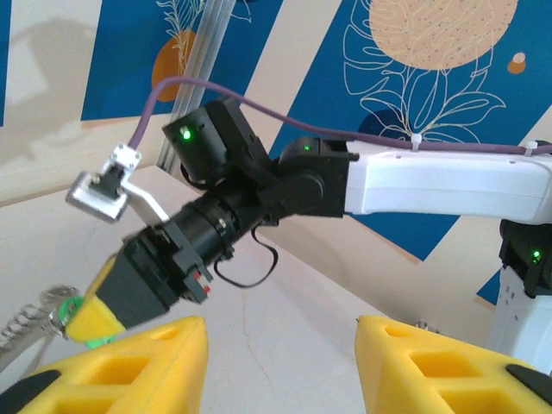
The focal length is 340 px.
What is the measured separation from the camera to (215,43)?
0.747m

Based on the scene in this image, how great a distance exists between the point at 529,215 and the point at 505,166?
0.050 m

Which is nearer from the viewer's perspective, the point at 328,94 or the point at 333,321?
the point at 333,321

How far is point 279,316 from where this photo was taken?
0.583m

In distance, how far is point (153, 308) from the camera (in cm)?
26.1

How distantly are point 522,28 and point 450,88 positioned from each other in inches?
5.26

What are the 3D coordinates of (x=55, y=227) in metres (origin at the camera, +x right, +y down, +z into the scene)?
(-0.349, 0.033, 0.531)

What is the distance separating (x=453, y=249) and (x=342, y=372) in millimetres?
353

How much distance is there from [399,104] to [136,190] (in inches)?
21.99

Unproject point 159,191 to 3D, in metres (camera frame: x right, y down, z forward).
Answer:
(-0.256, -0.034, 0.744)

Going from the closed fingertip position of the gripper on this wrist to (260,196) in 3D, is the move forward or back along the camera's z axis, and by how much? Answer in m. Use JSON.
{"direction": "forward", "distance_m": 0.197}

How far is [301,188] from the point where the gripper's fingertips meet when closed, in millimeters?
195

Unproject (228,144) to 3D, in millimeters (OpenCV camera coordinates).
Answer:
(-43, -55, 300)

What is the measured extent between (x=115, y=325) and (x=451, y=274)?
68.0 cm

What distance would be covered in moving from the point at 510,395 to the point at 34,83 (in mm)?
605

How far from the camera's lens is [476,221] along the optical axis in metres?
0.666

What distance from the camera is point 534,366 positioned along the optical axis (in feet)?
1.141

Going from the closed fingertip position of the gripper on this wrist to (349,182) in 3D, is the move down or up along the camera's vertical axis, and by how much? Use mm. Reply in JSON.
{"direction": "up", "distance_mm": 55}

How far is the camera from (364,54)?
657 mm

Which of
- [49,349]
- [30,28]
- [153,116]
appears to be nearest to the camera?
[49,349]

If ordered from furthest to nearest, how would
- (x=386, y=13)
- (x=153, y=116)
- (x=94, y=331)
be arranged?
1. (x=153, y=116)
2. (x=386, y=13)
3. (x=94, y=331)

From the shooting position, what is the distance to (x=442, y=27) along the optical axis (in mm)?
600

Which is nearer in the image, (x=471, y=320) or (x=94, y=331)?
(x=94, y=331)

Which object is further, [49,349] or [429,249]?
[429,249]

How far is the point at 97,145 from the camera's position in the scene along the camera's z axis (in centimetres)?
64.7

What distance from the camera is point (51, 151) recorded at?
1.841 feet

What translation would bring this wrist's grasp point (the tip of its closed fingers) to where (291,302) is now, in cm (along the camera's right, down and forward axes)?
(2.7, 14.2, 53.4)
